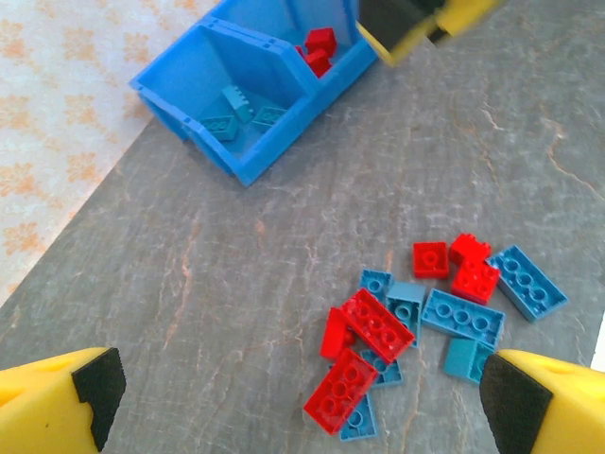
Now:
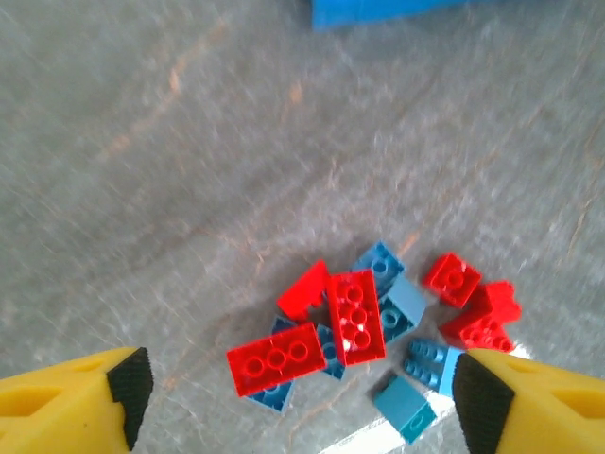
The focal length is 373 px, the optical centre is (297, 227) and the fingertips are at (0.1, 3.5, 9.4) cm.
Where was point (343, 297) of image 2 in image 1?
[357, 317]
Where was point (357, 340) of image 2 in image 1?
[387, 338]
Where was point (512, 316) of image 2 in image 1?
[484, 252]
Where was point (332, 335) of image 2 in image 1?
[374, 352]
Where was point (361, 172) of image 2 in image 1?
[328, 241]
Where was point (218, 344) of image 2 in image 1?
[306, 420]
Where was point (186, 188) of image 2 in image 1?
[226, 328]
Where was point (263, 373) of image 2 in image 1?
[336, 406]
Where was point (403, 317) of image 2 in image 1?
[412, 304]
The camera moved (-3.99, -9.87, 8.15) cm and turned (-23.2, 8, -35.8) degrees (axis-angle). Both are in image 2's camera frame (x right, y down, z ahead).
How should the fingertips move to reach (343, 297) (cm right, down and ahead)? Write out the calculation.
Match in image 1: (357, 317)
Lens distortion: small
With the camera's turn undone = (357, 317) rotated by (23.2, -8, 35.8) degrees = (290, 175)
Disparity in y = 175 - 297 = -122 px
Pixels from centre = 175 - 227 = -52 px
Depth = (focal length · move down - pixels from centre · move ahead) / disparity = (373 · (-9.87) - (-52) · 8.15) / (-122) = (-3681.51 - (-423.8)) / (-122) = -3257.71 / (-122) = 26.7 cm
Right of the camera = (x - centre x) · depth / focal length = (343 - 297) · 26.7 / 373 = 3.3 cm
Down from the camera = (y - centre y) · depth / focal length = (297 - 227) · 26.7 / 373 = 5.0 cm
From the fingertips = (right, down, depth) - fingertips = (3.3, 5.0, 26.7) - (0.1, 3.5, 9.4) = (3.2, 1.5, 17.3) cm
Would the fingertips close on that exact spot? no
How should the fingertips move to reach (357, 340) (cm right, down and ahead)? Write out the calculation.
Match in image 1: (387, 338)
Lens distortion: small
With the camera's turn undone = (387, 338) rotated by (23.2, -8, 35.8) degrees = (301, 206)
Disparity in y = 206 - 340 = -134 px
Pixels from centre = 206 - 227 = -21 px
Depth = (focal length · move down - pixels from centre · move ahead) / disparity = (373 · (-9.87) - (-21) · 8.15) / (-134) = (-3681.51 - (-171.15)) / (-134) = -3510.36 / (-134) = 26.2 cm
Right of the camera = (x - centre x) · depth / focal length = (357 - 297) · 26.2 / 373 = 4.2 cm
Down from the camera = (y - centre y) · depth / focal length = (340 - 227) · 26.2 / 373 = 7.9 cm
From the fingertips = (right, down, depth) - fingertips = (4.2, 7.9, 26.2) - (0.1, 3.5, 9.4) = (4.1, 4.4, 16.8) cm
Would the fingertips close on that exact spot? no
